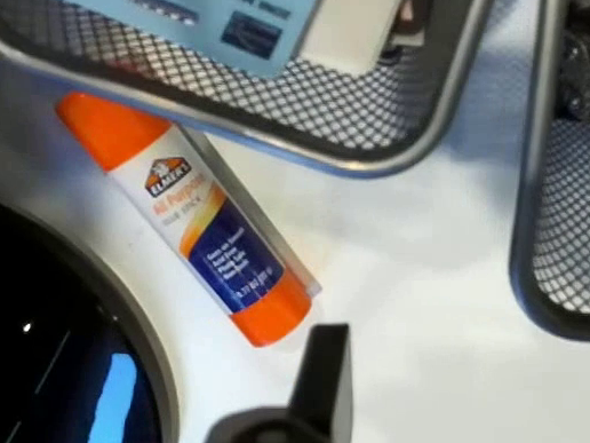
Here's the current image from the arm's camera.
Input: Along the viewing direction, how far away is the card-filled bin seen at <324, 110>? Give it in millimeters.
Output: Somewhere near 175 millimeters.
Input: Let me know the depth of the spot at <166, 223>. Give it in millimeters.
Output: Approximately 280 millimeters.
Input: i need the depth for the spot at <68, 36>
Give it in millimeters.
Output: The spot at <68, 36> sits about 175 millimeters away.
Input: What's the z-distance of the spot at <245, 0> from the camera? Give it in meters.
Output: Depth: 0.176 meters.
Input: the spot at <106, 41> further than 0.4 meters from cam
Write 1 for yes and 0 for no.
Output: 0
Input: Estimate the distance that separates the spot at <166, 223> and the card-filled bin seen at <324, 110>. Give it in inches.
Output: It's about 4.6 inches.
